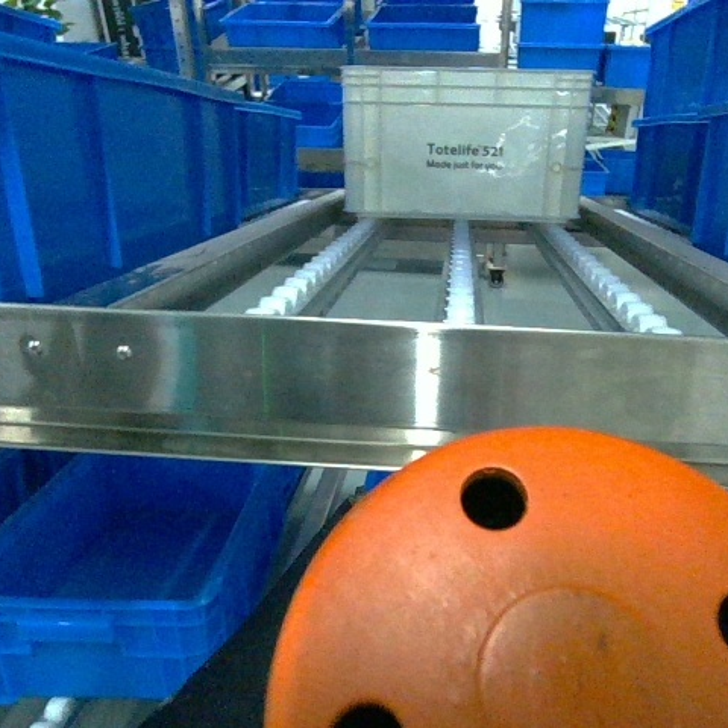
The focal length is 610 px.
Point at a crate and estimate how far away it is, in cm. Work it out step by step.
Position in the image: (514, 125)
Edge pixels: (344, 140), (582, 147)
Size in pixels = √((582 − 344)² + (147 − 140)²) = 238 px
Actual size ≈ 37.4 cm
Depth = focal length × actual size / size in pixels = 610 × 37.4 / 238 = 95.9 cm
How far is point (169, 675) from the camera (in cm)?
70.8
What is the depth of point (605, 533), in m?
0.071
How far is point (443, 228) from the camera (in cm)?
101.7
